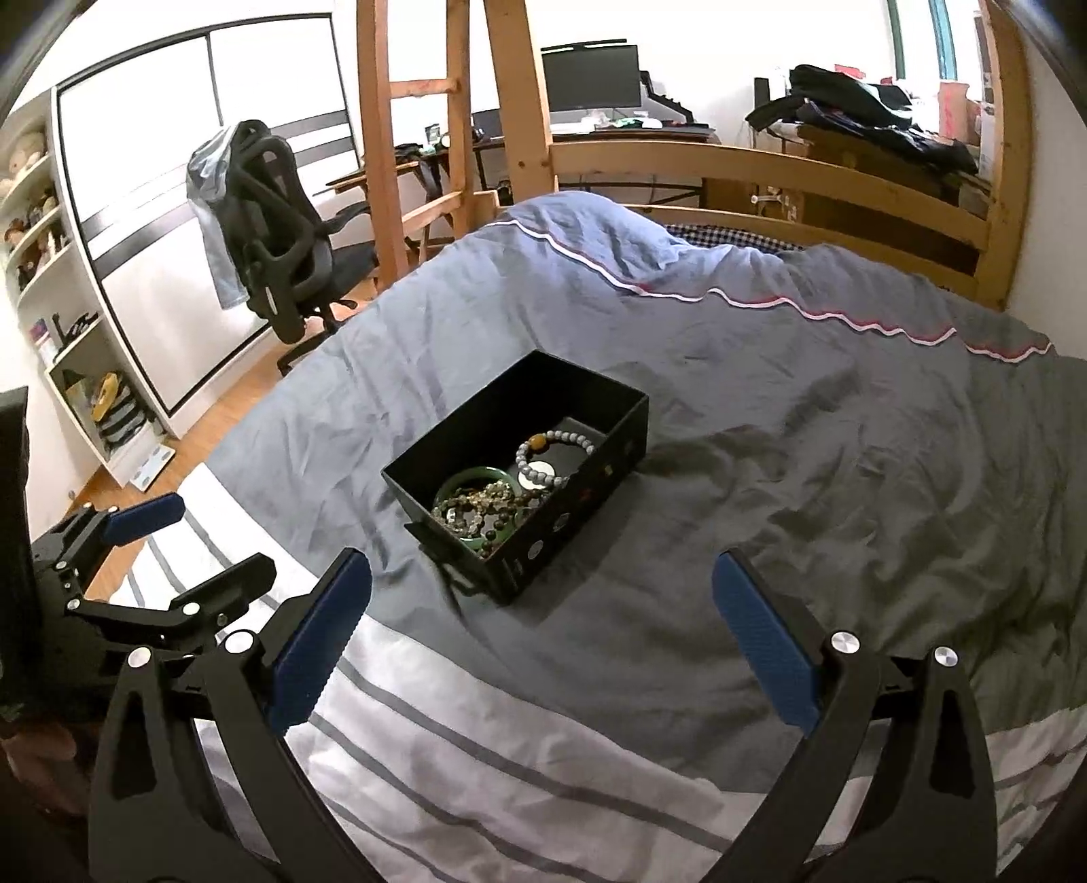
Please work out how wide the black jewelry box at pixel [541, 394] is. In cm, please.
roughly 13.3 cm
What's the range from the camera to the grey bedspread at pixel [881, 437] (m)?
The depth is 0.290 m.
